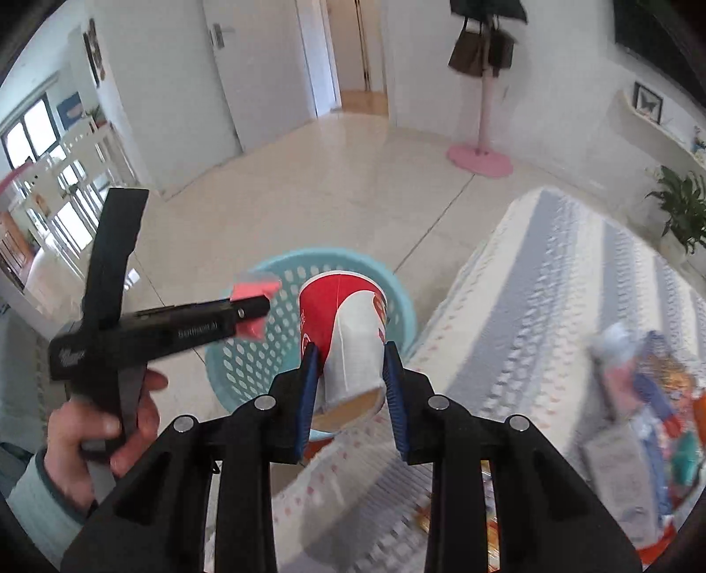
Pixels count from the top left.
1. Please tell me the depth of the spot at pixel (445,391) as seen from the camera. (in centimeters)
roughly 19.3 cm
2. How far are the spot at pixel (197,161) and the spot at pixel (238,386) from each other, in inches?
roughly 69.3 in
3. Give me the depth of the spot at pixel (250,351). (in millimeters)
roughly 404 mm
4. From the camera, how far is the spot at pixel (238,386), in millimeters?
roughly 330 mm
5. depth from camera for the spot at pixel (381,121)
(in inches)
roughly 69.4 in
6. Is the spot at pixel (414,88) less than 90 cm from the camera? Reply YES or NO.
NO
